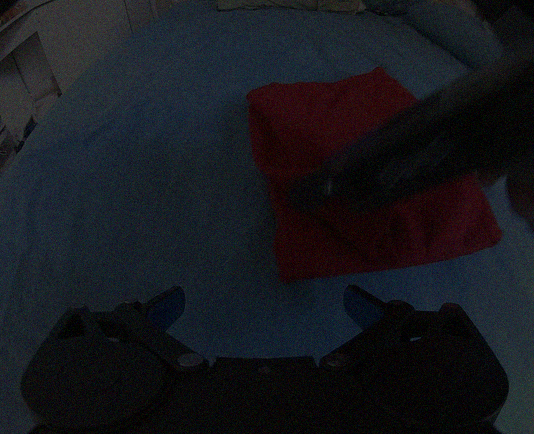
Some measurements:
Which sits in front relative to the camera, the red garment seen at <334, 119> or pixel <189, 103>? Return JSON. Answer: {"answer": "red garment seen at <334, 119>"}
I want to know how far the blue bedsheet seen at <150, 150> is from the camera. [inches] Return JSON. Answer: {"answer_in": 9.1}
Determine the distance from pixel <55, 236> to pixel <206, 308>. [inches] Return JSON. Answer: {"answer_in": 6.7}
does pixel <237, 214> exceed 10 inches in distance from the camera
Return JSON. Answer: {"answer": false}
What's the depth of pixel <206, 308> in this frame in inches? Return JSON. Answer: {"answer_in": 6.0}
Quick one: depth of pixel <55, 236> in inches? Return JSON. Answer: {"answer_in": 6.9}
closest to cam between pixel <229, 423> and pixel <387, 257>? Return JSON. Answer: {"answer": "pixel <229, 423>"}
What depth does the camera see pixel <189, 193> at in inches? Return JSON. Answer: {"answer_in": 7.9}
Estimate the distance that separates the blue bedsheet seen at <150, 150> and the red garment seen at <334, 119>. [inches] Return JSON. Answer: {"answer_in": 7.4}
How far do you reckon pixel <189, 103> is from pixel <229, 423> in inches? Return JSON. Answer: {"answer_in": 12.8}
